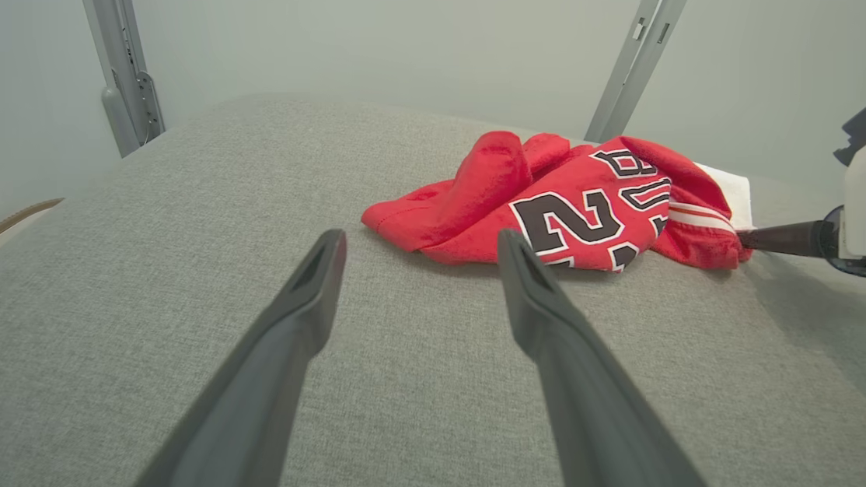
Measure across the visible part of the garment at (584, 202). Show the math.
Real span ≈ 26.1 cm
Edge pixels: (407, 195), (729, 208)
Apparent span = sqrt((729 - 407)^2 + (208 - 195)^2) = 322 px
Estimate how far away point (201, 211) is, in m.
0.281
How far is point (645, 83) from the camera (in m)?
0.733
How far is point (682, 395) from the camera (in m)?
0.212
